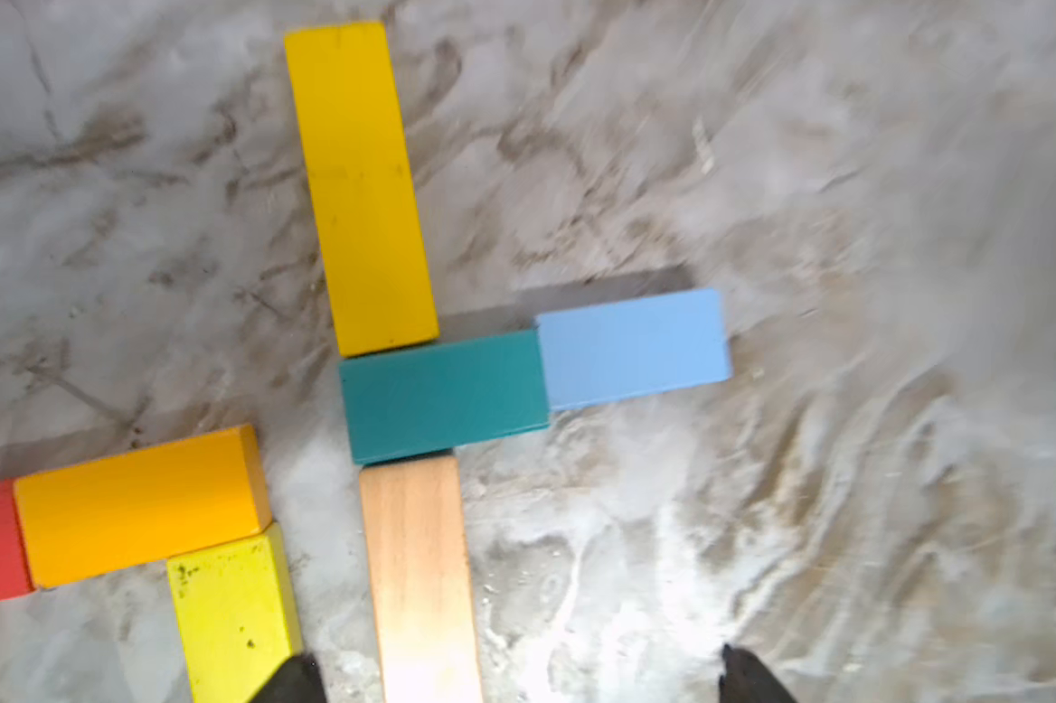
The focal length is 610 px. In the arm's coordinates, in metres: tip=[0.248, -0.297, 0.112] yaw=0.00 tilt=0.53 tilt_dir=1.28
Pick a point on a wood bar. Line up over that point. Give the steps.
Wood bar: pixel (426, 618)
Where the gripper would land: (471, 530)
Offset right in the image: about -0.013 m
Offset up in the image: about -0.023 m
Image right, in the arm's axes = (cos(yaw), sin(yaw)) = (cos(0.00), sin(0.00)) = (1.000, 0.000)
Image up, in the arm's axes = (-sin(yaw), cos(yaw)) = (0.000, 1.000)
Move = offset right * image right + offset up * image up = -0.013 * (1.000, 0.000) + (-0.023) * (0.000, 1.000) = (-0.013, -0.023) m
Goal = tip + move = (0.248, -0.297) + (-0.013, -0.023) = (0.235, -0.320) m
Length of the move = sqrt((-0.013)^2 + (-0.023)^2) = 0.026 m
Lined up before moving (within 0.02 m)? 0.026 >= 0.02, so no
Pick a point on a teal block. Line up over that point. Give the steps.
Teal block: pixel (445, 393)
Where the gripper would land: (471, 530)
Offset right in the image: about -0.008 m
Offset up in the image: about 0.039 m
Image right, in the arm's axes = (cos(yaw), sin(yaw)) = (cos(0.00), sin(0.00)) = (1.000, 0.000)
Image up, in the arm's axes = (-sin(yaw), cos(yaw)) = (0.000, 1.000)
Move = offset right * image right + offset up * image up = -0.008 * (1.000, 0.000) + 0.039 * (0.000, 1.000) = (-0.008, 0.039) m
Goal = tip + move = (0.248, -0.297) + (-0.008, 0.039) = (0.240, -0.258) m
Length of the move = sqrt((-0.008)^2 + 0.039^2) = 0.040 m
Lined up before moving (within 0.02 m)? 0.040 >= 0.02, so no
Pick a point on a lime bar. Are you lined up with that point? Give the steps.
Lime bar: pixel (232, 637)
Where the gripper would land: (471, 530)
Offset right in the image: about -0.067 m
Offset up in the image: about -0.025 m
Image right, in the arm's axes = (cos(yaw), sin(yaw)) = (cos(0.00), sin(0.00)) = (1.000, 0.000)
Image up, in the arm's axes = (-sin(yaw), cos(yaw)) = (0.000, 1.000)
Move = offset right * image right + offset up * image up = -0.067 * (1.000, 0.000) + (-0.025) * (0.000, 1.000) = (-0.067, -0.025) m
Goal = tip + move = (0.248, -0.297) + (-0.067, -0.025) = (0.181, -0.322) m
Length of the move = sqrt((-0.067)^2 + (-0.025)^2) = 0.072 m
Lined up (within 0.02 m)? 0.072 >= 0.02, so no
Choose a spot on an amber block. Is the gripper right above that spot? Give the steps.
Amber block: pixel (144, 506)
Where the gripper would land: (471, 530)
Offset right in the image: about -0.091 m
Offset up in the image: about 0.010 m
Image right, in the arm's axes = (cos(yaw), sin(yaw)) = (cos(0.00), sin(0.00)) = (1.000, 0.000)
Image up, in the arm's axes = (-sin(yaw), cos(yaw)) = (0.000, 1.000)
Move = offset right * image right + offset up * image up = -0.091 * (1.000, 0.000) + 0.010 * (0.000, 1.000) = (-0.091, 0.010) m
Goal = tip + move = (0.248, -0.297) + (-0.091, 0.010) = (0.157, -0.287) m
Length of the move = sqrt((-0.091)^2 + 0.010^2) = 0.092 m
Lined up (within 0.02 m)? 0.092 >= 0.02, so no
